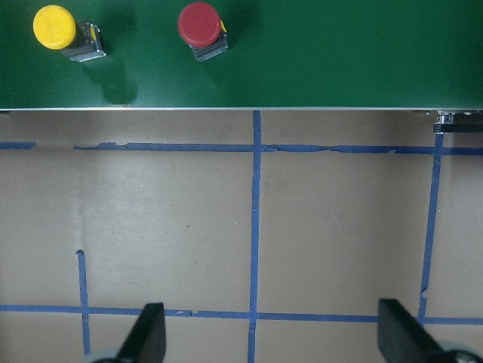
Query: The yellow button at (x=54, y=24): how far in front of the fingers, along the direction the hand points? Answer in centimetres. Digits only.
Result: 18.0
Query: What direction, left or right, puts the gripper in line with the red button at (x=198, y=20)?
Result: left
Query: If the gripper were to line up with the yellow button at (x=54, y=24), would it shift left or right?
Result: left
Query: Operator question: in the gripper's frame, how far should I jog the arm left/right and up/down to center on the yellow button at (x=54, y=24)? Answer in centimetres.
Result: 18.5 left, 18.2 up
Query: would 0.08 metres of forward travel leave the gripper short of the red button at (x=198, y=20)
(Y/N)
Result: Y
